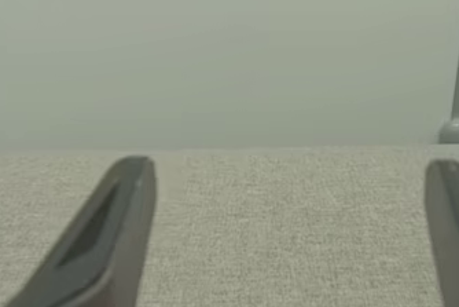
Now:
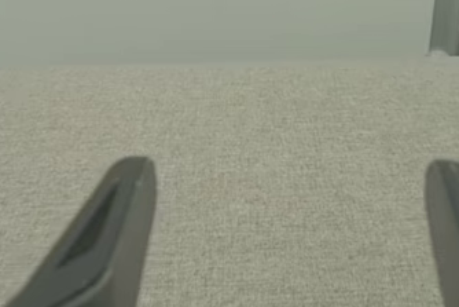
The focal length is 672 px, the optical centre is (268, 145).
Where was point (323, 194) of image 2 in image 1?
out of view
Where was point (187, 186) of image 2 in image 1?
out of view
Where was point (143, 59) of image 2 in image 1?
[143, 125]
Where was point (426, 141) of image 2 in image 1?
out of view
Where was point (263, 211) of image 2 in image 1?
out of view
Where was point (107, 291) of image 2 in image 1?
on the gripper
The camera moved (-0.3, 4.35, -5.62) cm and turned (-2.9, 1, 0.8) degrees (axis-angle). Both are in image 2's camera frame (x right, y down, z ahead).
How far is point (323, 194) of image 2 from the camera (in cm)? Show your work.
Match in image 1: out of view, so can't triangulate
Depth by eye ≈ 31.4 cm
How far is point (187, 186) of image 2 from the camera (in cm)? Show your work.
Match in image 1: out of view, so can't triangulate
Depth by eye ≈ 32.3 cm
